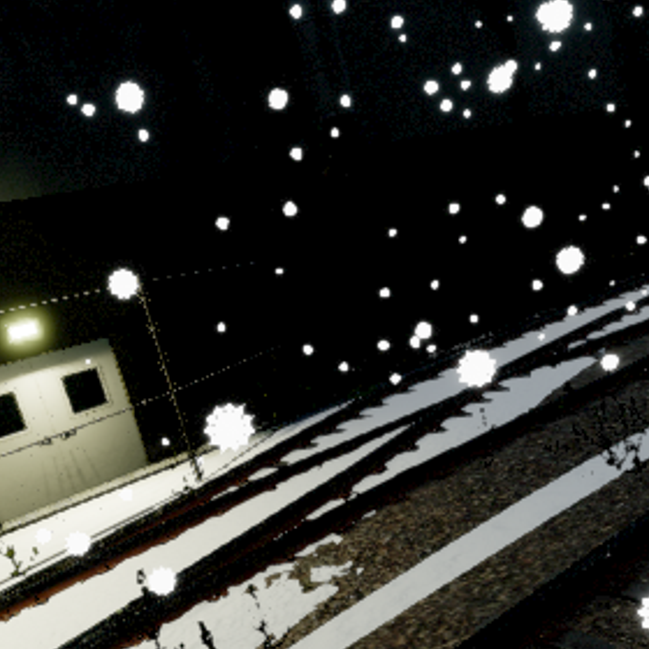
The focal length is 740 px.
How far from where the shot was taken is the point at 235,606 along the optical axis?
217 inches

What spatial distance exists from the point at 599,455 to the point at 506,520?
173 cm

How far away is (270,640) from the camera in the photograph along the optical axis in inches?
189

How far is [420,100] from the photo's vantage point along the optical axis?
1938cm

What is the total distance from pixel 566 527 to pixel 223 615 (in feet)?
9.13

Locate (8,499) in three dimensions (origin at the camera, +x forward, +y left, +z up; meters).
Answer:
(11.79, 5.34, -2.96)

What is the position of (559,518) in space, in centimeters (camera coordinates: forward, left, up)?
(610, -194, -164)

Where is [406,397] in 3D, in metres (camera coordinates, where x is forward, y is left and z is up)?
(12.53, -1.34, -1.32)

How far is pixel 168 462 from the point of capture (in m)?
13.4

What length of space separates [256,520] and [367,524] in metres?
1.53

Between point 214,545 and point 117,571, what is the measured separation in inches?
41.4

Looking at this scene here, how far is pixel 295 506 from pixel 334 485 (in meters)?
0.69

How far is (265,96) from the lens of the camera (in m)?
16.4

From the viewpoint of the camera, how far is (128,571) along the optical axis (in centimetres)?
702

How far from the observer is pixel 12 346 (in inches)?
481

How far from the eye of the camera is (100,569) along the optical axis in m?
7.23

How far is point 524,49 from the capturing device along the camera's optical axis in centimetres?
2137

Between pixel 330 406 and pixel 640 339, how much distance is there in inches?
230
